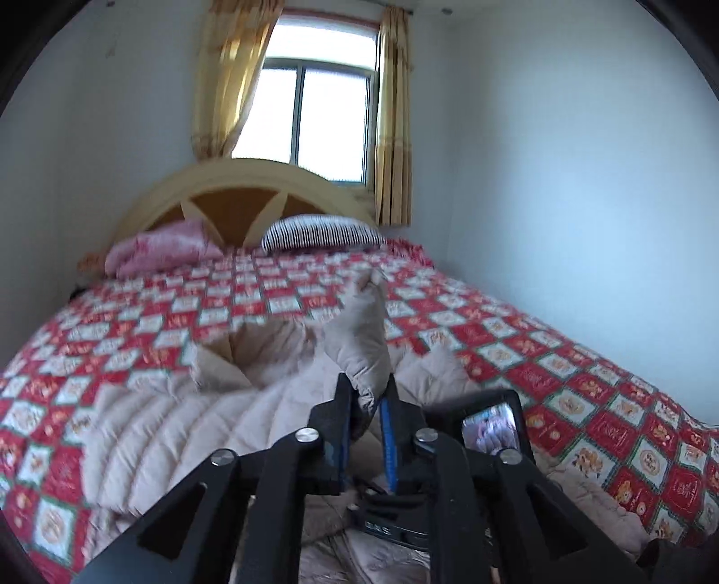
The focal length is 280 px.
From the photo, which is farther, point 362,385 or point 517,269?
point 517,269

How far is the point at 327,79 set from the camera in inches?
48.86

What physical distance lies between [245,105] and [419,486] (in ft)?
5.346

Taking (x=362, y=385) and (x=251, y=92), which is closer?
(x=362, y=385)

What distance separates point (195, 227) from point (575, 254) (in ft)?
5.991

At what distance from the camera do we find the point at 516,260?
4.515 feet

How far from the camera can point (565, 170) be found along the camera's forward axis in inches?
36.36

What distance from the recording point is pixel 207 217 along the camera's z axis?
122.7 cm

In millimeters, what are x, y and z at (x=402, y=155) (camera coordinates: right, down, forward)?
(246, -869, 1400)

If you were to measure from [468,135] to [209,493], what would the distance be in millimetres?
1982

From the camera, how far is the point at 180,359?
1.240 feet

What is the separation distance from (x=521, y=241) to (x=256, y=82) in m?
1.697

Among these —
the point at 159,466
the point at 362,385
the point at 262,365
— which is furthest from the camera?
the point at 262,365

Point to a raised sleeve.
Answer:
(364, 342)

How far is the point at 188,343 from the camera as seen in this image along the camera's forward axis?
42.8 centimetres

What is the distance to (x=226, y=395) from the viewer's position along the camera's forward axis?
274 millimetres

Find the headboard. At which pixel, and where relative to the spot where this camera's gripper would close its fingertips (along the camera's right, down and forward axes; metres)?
(234, 189), offset (-0.641, -0.642, 1.095)

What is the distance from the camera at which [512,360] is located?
430 mm

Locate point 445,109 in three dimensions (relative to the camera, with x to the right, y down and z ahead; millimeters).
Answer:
(596, -1368, 1487)
